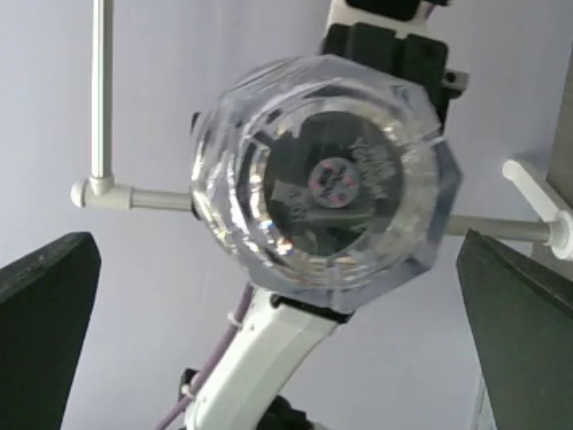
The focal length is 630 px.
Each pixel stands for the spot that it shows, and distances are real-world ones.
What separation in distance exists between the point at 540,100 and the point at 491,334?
80.6 cm

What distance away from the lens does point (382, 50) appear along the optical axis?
0.990ft

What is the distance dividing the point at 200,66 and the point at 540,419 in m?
0.754

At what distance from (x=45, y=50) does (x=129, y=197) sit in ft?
0.865

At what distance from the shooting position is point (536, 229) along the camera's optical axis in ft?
2.365

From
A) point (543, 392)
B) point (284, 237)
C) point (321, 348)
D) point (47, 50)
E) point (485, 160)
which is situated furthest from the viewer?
point (321, 348)

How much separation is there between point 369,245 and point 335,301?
0.67 inches

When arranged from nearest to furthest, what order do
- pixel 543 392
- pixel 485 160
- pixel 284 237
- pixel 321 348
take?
1. pixel 543 392
2. pixel 284 237
3. pixel 485 160
4. pixel 321 348

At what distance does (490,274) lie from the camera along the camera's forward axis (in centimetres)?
12.9

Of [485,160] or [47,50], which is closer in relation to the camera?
[47,50]

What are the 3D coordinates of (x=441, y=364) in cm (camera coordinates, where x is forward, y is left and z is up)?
(100.6, -24.3, -23.3)

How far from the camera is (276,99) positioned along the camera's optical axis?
0.506ft

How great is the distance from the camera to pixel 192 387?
1.816 feet

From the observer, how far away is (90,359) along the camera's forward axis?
3.142ft

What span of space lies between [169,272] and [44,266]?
80.6cm

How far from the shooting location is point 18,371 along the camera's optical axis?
4.29 inches

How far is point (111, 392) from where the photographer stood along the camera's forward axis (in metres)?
0.981

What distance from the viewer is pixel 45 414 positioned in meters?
0.122

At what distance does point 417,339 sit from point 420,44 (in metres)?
0.745

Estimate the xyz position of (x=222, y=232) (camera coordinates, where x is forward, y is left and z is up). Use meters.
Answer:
(0.162, 0.016, -0.004)

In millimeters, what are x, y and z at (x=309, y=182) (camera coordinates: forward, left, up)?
(157, -6, 8)

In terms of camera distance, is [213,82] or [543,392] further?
[213,82]
